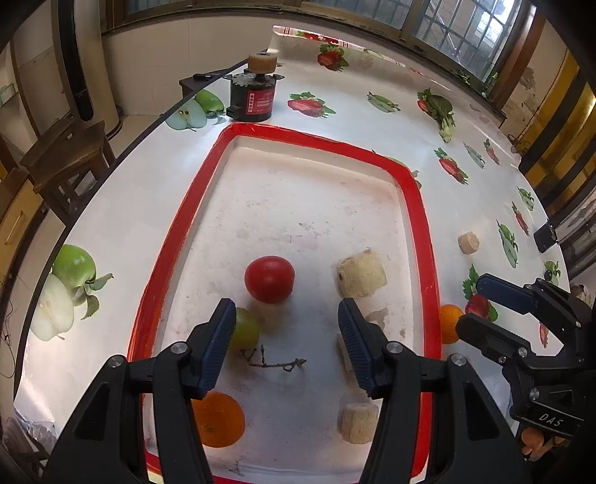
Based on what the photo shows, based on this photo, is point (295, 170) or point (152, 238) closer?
point (152, 238)

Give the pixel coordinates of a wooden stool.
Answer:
[67,153]

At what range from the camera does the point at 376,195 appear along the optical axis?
0.23 metres

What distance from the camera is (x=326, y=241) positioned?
19.2 cm

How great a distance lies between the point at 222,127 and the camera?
25.3cm

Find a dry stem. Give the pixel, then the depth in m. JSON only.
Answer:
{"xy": [274, 363], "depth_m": 0.139}

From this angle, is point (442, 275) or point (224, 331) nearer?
point (224, 331)

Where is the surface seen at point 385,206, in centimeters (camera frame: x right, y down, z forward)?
(10.6, -4.0, 22.6)

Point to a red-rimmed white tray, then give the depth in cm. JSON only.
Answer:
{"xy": [417, 194], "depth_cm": 20.8}

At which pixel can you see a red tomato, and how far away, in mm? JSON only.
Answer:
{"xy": [269, 278], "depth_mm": 141}

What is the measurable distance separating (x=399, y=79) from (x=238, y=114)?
448mm

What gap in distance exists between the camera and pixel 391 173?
0.771 feet

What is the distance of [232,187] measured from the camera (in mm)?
204

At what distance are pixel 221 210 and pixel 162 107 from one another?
1817 millimetres

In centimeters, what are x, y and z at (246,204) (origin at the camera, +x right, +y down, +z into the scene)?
(-3.5, -3.4, 19.7)

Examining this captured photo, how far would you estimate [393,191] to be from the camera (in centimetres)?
23.9

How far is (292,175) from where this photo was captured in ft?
0.73

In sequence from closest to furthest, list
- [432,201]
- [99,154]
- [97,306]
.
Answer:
[97,306] < [432,201] < [99,154]

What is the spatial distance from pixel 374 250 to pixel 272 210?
98mm

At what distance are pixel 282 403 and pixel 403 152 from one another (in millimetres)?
347

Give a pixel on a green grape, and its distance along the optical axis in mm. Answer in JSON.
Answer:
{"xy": [246, 330], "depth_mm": 129}

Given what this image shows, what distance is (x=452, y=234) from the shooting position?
0.757 feet
